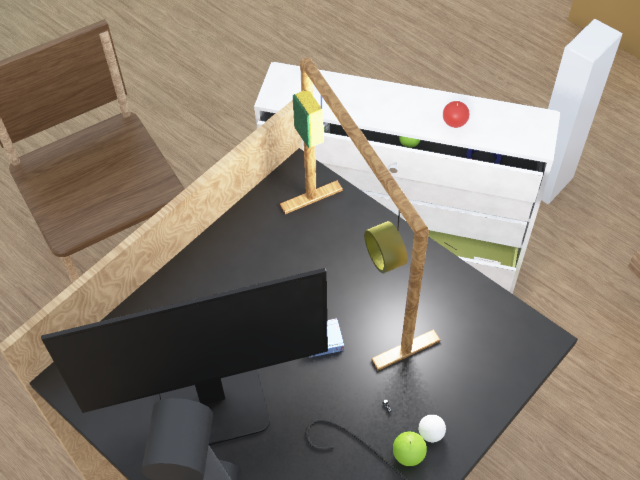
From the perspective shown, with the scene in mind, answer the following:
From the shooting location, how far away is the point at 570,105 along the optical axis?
2.96 meters

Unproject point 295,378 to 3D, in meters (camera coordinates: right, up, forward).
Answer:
(-0.054, -0.306, 2.059)

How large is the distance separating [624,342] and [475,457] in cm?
130.2

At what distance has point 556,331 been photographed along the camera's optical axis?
6.937 ft

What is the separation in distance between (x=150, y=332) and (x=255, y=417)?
40.9 centimetres

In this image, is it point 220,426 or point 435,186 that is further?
point 435,186

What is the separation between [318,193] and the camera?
232.8 cm

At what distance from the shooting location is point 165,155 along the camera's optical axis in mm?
3530

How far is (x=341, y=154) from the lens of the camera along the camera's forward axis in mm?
2694

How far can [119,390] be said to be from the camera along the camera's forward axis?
1.84 metres

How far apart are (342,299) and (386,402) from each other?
27.9cm

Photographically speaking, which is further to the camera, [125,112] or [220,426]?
[125,112]

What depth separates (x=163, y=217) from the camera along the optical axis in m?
2.11

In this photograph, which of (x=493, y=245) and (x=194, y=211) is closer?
(x=194, y=211)

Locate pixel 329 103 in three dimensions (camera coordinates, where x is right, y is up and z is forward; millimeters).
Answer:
(19, 273, 1866)

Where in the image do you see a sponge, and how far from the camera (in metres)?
(308, 118), 1.962 metres

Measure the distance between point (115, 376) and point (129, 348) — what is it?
0.339ft

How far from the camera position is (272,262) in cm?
223.0
